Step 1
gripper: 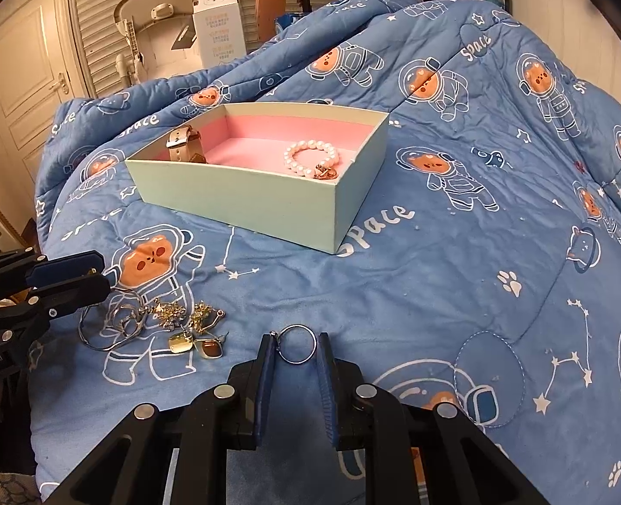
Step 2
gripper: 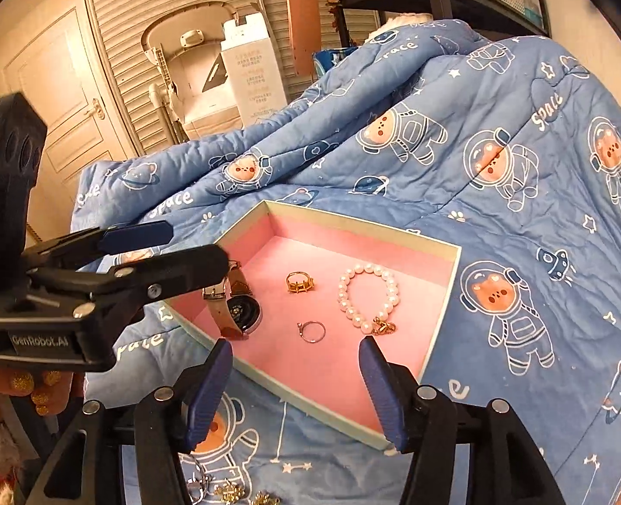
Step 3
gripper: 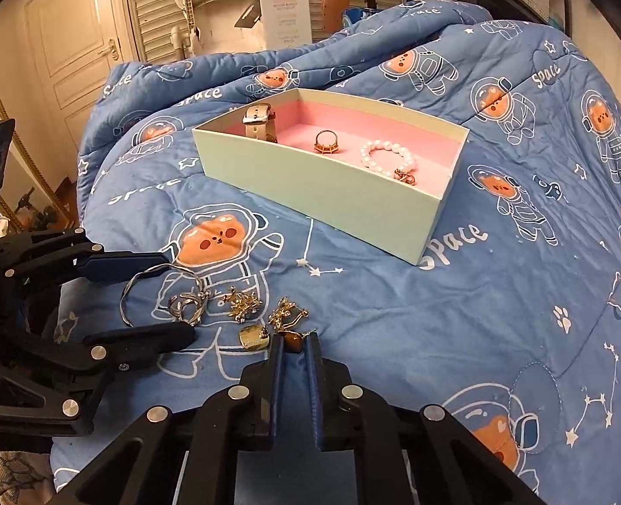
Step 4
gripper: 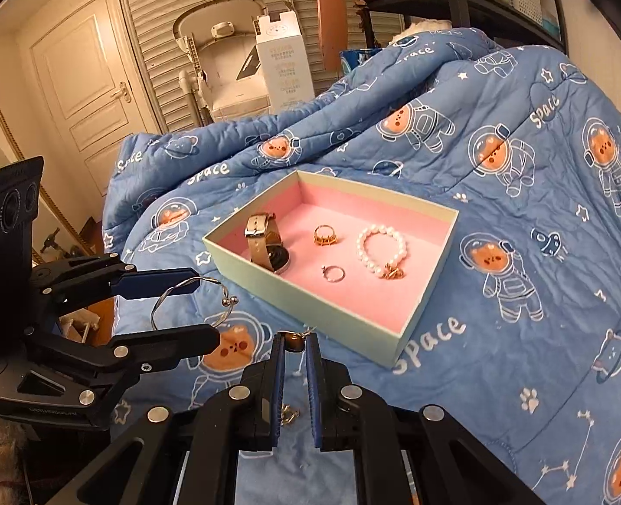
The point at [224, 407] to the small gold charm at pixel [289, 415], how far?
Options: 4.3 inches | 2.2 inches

4.3 inches

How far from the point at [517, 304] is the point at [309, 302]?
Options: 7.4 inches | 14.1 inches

7.4 inches

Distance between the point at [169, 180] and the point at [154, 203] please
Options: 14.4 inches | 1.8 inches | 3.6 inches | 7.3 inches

1.8 inches

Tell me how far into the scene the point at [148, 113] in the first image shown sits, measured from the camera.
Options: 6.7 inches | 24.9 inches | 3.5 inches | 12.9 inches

12.9 inches

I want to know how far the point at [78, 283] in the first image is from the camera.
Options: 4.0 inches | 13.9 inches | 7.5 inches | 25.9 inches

4.0 inches

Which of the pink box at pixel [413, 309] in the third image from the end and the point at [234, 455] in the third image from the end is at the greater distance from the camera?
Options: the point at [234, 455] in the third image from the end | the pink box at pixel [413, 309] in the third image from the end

the pink box at pixel [413, 309] in the third image from the end

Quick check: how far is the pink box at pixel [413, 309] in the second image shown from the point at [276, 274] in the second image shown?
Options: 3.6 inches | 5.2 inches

5.2 inches

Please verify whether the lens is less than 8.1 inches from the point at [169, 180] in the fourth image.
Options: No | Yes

No

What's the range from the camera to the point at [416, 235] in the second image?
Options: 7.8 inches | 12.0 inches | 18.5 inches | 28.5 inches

7.8 inches

